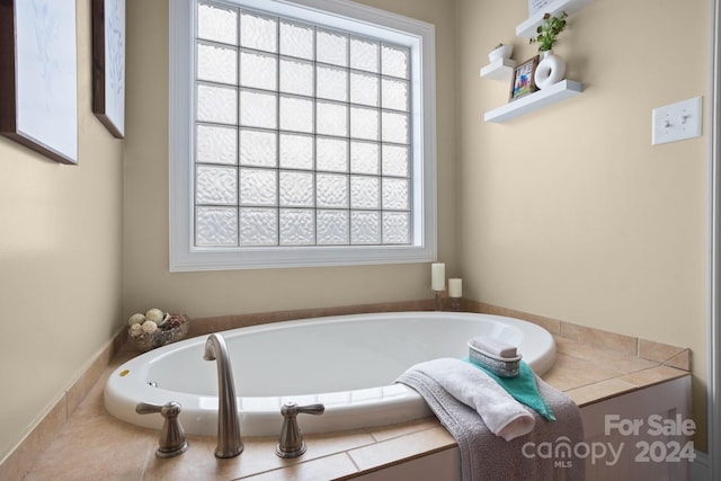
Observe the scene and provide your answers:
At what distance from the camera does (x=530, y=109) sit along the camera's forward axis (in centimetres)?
182

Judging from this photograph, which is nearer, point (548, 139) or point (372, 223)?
point (548, 139)

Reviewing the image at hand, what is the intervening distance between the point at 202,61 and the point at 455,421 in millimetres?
1947

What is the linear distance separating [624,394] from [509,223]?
1046 mm

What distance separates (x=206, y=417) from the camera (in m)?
0.88

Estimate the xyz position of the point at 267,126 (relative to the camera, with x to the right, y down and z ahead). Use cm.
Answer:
(-49, -60, 203)

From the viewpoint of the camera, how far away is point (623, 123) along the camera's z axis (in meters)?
1.47

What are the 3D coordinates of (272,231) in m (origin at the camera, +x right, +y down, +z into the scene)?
(-0.47, -0.05, 2.02)

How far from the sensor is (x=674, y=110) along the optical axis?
4.28 ft

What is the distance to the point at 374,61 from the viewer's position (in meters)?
2.29

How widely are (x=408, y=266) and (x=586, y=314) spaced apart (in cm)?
94

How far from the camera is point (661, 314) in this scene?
1367 millimetres

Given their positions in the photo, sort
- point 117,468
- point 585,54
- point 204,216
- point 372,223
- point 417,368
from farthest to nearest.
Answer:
point 372,223, point 204,216, point 585,54, point 417,368, point 117,468

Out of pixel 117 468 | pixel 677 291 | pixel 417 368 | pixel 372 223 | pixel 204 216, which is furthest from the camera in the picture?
pixel 372 223

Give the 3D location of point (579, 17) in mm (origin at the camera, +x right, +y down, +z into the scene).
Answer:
(932, -949, 1626)

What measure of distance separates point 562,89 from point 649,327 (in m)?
0.99

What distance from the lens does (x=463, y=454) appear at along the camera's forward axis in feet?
2.74

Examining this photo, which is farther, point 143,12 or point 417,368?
point 143,12

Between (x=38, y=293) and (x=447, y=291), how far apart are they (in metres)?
1.95

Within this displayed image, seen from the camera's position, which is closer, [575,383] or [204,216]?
[575,383]

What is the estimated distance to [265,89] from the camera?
79.8 inches

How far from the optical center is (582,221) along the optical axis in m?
1.63

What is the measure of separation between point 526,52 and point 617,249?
105 centimetres
